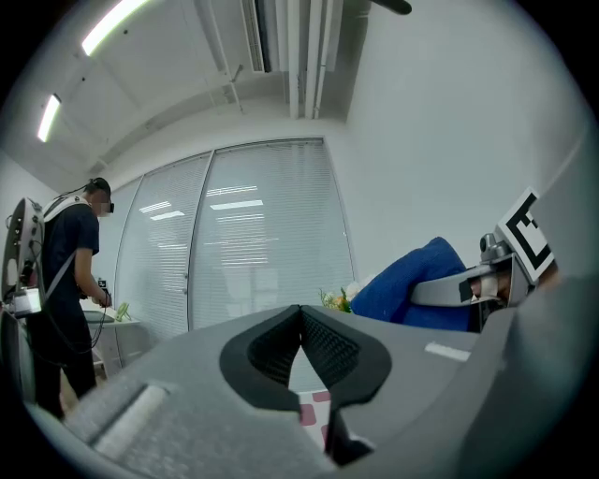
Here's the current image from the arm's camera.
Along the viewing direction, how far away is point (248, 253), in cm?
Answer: Approximately 85.5 cm.
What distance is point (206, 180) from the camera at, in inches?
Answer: Approximately 41.2 in.
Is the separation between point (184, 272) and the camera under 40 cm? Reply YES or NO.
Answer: NO.
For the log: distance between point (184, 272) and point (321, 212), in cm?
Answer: Approximately 102.1 cm.
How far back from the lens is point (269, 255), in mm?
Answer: Approximately 852 mm.
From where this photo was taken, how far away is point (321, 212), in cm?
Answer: Approximately 94.8 cm.
